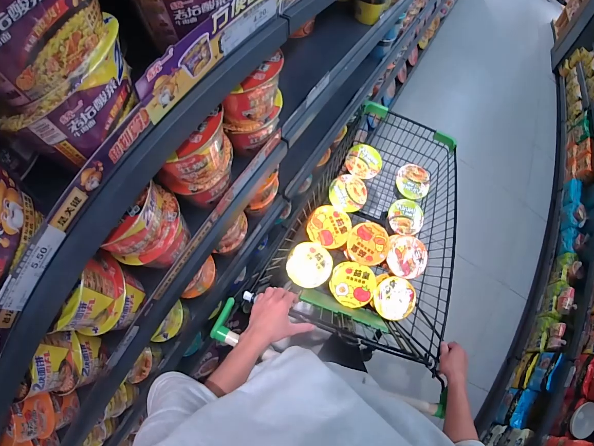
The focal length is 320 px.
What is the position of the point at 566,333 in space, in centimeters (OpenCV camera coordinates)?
(140.4, 61.3, 111.5)

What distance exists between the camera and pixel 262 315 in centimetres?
58.8

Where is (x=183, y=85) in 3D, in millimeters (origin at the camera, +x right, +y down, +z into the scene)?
(-117, -139, 285)

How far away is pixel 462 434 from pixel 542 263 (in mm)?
1723

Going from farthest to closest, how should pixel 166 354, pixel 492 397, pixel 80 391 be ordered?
pixel 492 397
pixel 166 354
pixel 80 391

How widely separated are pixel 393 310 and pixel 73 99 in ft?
3.036

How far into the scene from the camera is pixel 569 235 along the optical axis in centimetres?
144.0

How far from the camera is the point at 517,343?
1414 mm

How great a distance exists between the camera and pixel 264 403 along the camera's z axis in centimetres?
32.4

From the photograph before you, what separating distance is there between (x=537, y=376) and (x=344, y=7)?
72.57 inches

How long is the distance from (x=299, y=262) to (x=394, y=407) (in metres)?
0.581

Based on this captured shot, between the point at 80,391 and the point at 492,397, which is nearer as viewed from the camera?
the point at 80,391

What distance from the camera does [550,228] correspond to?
1.626 meters

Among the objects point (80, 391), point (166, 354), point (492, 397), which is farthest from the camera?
point (492, 397)

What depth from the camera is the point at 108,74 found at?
0.197 meters

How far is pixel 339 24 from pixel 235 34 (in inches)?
27.75

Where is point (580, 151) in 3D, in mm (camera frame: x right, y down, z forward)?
(2101, -484, 1566)

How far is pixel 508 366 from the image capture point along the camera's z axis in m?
1.394

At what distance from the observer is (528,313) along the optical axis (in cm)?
145.9

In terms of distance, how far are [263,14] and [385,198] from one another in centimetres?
99.5

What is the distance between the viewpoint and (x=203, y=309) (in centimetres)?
83.4

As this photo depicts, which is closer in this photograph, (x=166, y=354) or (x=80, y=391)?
(x=80, y=391)
